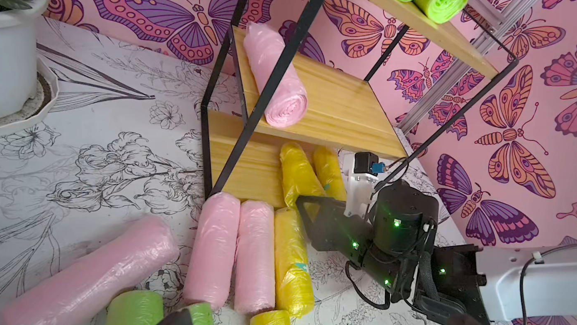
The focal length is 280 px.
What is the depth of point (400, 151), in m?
0.476
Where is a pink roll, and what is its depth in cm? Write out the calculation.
Location: (67, 299)
Opposite edges: (74, 262), (105, 306)
Apparent span = √((105 − 74)² + (306 − 262)²) = 54 px
Actual span ≈ 5.0 cm
Depth = focal length × actual span ÷ apparent span = 280 × 5.0 ÷ 54 = 25.9 cm
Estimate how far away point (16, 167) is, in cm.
32.4
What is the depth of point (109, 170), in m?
0.378
